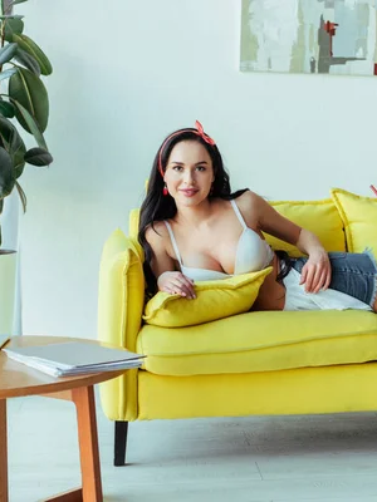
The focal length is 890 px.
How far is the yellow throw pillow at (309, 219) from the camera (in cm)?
328.1
